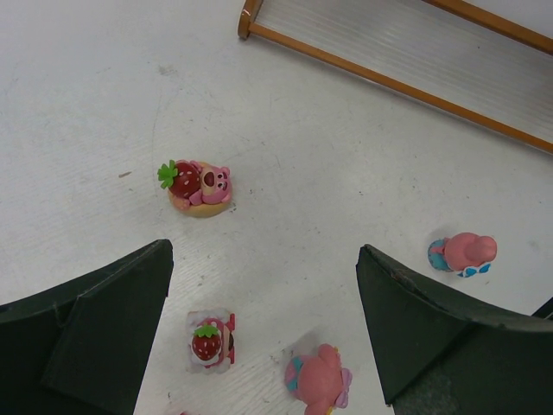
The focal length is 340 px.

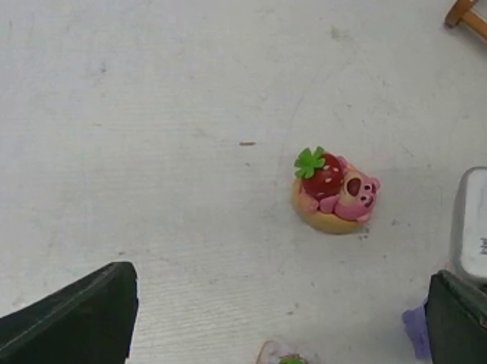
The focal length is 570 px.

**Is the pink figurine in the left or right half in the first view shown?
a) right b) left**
a

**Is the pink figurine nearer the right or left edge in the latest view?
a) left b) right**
b

